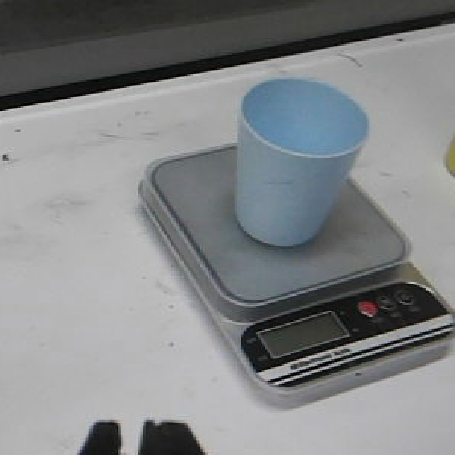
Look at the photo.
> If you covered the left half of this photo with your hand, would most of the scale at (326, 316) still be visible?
Yes
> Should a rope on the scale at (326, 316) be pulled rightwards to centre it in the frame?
No
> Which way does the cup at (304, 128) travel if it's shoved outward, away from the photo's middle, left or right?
Right
